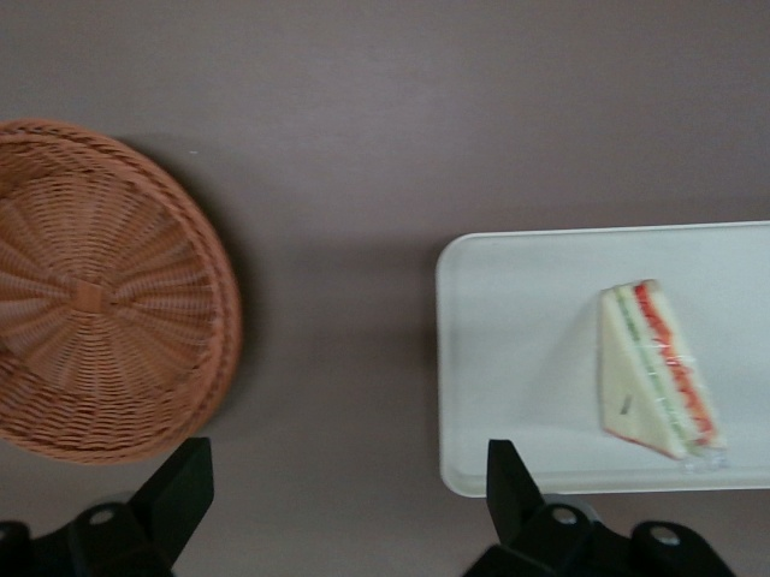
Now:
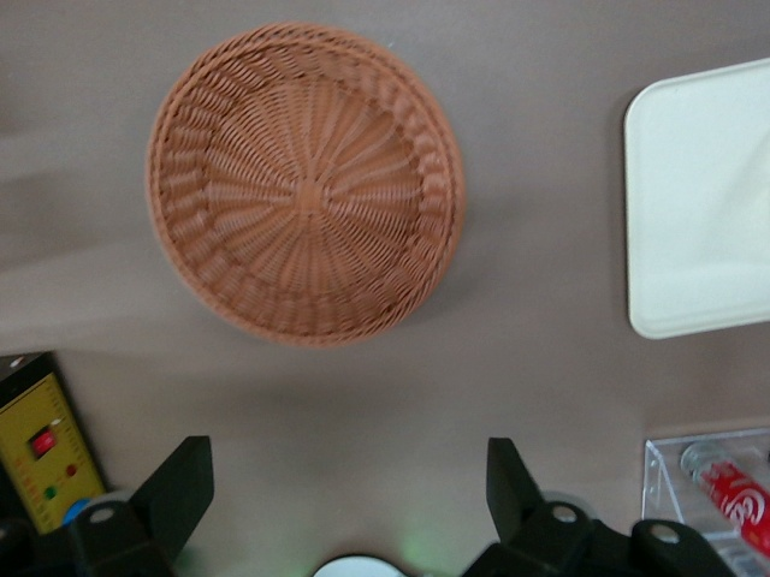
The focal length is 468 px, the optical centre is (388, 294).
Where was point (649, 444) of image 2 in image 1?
out of view
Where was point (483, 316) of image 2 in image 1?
[284, 446]
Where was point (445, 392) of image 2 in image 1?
[242, 521]
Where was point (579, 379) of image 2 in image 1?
[389, 526]
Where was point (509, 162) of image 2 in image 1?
[316, 291]
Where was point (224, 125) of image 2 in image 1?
[3, 208]
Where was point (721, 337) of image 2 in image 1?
hidden
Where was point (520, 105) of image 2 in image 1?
[329, 234]
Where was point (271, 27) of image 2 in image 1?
[30, 121]
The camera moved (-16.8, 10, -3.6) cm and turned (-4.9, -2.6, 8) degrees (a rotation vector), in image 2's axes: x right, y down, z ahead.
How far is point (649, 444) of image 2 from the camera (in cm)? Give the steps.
In image 1: out of view, so can't triangulate
Estimated depth ≈ 57.0 cm
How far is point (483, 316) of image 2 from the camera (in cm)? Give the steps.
In image 1: (284, 446)
Lens distortion: small
Corrected for the turn = (284, 446) rotated by (4.9, 2.6, -8) degrees = (327, 413)
Parallax in x = 327 - 483 = -156 px
Pixels from centre = 327 - 388 = -61 px
Depth = (focal length · move right - pixels from centre · move ahead) / parallax = (468 · (-16.8) - (-61) · (-3.6)) / (-156) = (-7862.4 - 219.6) / (-156) = -8082 / (-156) = 51.8 cm
